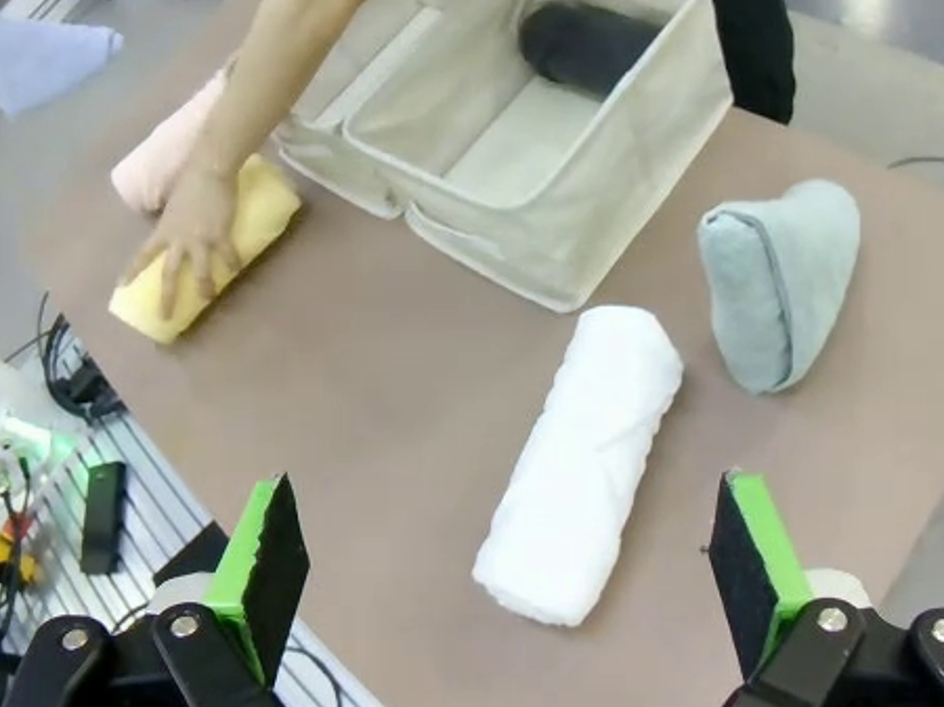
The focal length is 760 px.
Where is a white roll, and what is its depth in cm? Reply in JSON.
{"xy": [548, 552], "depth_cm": 46.3}
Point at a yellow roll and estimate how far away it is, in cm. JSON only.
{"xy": [269, 198], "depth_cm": 75.7}
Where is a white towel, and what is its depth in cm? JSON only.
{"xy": [26, 61], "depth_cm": 77.1}
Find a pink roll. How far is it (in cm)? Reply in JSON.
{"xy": [143, 177], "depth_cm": 85.5}
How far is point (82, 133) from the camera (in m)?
2.855
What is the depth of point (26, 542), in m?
0.885
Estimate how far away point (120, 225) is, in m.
0.930
